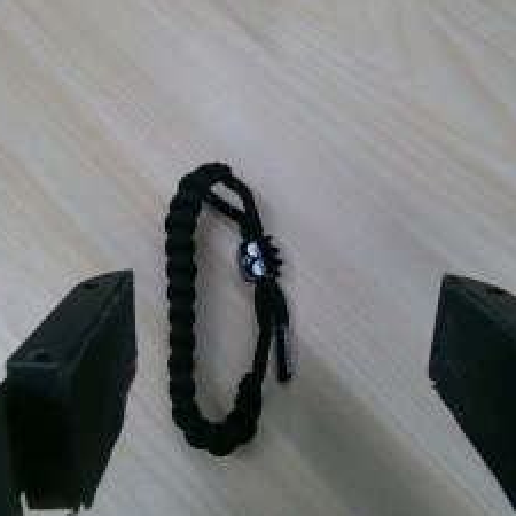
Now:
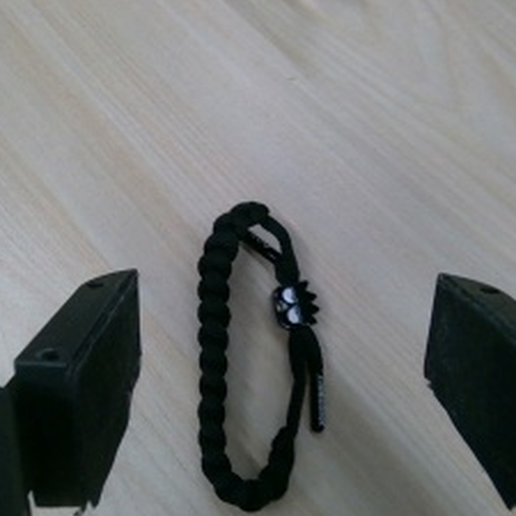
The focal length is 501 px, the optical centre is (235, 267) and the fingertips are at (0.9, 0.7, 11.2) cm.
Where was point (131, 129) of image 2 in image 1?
[101, 105]
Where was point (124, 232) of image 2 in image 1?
[96, 201]
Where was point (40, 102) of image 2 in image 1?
[13, 83]
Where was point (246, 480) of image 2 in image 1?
[214, 423]
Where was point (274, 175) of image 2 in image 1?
[237, 142]
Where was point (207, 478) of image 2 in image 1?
[177, 425]
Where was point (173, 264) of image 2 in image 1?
[143, 228]
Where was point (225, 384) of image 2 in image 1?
[194, 335]
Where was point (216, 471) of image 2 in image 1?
[185, 417]
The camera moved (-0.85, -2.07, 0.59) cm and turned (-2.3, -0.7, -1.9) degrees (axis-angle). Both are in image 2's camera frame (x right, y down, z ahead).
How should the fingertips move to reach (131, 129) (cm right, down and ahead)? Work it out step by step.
In image 1: (101, 105)
Lens distortion: small
Corrected for the turn = (101, 105) rotated by (2.3, 0.7, 1.9) degrees = (112, 79)
Parallax in y = 79 - 129 = -50 px
Pixels from centre = 79 - 267 = -188 px
Depth = (focal length * move down - pixels from centre * move ahead) / parallax = (501 * (-2.07) - (-188) * 0.59) / (-50) = (-1037.07 - (-110.92)) / (-50) = -926.15 / (-50) = 18.5 cm
Right of the camera = (x - centre x) * depth / focal length = (131 - 235) * 18.5 / 501 = -3.8 cm
Down from the camera = (y - centre y) * depth / focal length = (129 - 267) * 18.5 / 501 = -5.1 cm
From the fingertips = (right, down, depth) - fingertips = (-3.8, -5.1, 18.5) - (0.9, 0.7, 11.2) = (-4.7, -5.8, 7.3) cm
Between the fingers? no
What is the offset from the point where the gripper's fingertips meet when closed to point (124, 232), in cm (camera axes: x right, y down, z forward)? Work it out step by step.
In image 1: (96, 201)
Lens distortion: small
Corrected for the turn = (96, 201) rotated by (2.3, 0.7, 1.9) degrees = (104, 176)
Parallax in y = 176 - 232 = -56 px
Pixels from centre = 176 - 267 = -91 px
Depth = (focal length * move down - pixels from centre * move ahead) / parallax = (501 * (-2.07) - (-91) * 0.59) / (-56) = (-1037.07 - (-53.69)) / (-56) = -983.38 / (-56) = 17.6 cm
Right of the camera = (x - centre x) * depth / focal length = (124 - 235) * 17.6 / 501 = -3.9 cm
Down from the camera = (y - centre y) * depth / focal length = (232 - 267) * 17.6 / 501 = -1.2 cm
From the fingertips = (right, down, depth) - fingertips = (-3.9, -1.2, 17.6) - (0.9, 0.7, 11.2) = (-4.8, -1.9, 6.4) cm
Between the fingers? no
